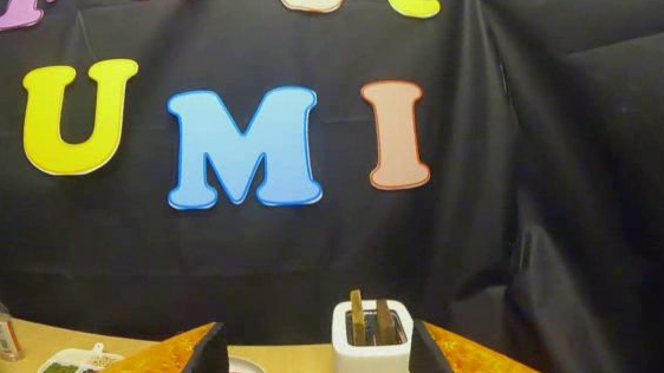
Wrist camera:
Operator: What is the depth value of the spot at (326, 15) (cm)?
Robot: 91.8 centimetres.
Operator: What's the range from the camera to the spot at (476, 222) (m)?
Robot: 0.934 metres.
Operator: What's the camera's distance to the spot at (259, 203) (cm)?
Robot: 87.4 centimetres.
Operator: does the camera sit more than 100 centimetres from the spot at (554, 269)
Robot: No.
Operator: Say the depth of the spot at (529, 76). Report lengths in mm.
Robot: 846 millimetres.
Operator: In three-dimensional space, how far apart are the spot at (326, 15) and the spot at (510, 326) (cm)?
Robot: 105.1 centimetres.
